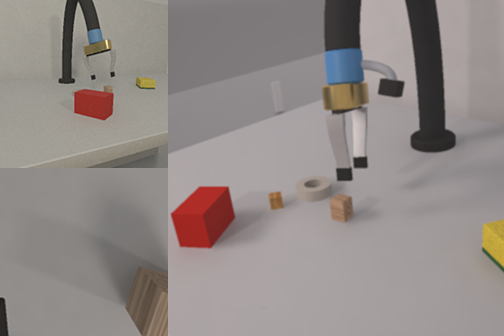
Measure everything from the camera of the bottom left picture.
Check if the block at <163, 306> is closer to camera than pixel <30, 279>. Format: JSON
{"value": true}
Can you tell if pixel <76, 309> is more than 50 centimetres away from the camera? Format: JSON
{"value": false}
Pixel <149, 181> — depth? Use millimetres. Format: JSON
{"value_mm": 173}
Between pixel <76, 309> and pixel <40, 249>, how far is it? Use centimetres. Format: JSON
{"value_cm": 3.9}
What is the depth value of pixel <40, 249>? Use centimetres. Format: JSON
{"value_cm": 17.5}
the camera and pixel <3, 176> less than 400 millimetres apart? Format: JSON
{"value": true}
